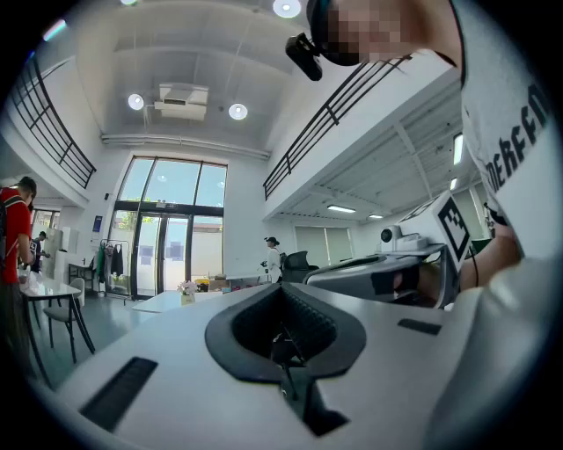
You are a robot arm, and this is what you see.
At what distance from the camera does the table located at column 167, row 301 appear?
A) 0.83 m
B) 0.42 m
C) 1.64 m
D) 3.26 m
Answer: A) 0.83 m
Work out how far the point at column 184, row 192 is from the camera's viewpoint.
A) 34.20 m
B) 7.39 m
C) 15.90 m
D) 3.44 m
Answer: D) 3.44 m
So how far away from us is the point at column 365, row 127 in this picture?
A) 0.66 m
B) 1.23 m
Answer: B) 1.23 m
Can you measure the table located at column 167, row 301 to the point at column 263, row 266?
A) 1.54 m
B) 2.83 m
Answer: B) 2.83 m
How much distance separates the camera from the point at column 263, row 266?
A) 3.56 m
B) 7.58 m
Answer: A) 3.56 m
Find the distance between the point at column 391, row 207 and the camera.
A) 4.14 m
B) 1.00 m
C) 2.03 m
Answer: A) 4.14 m
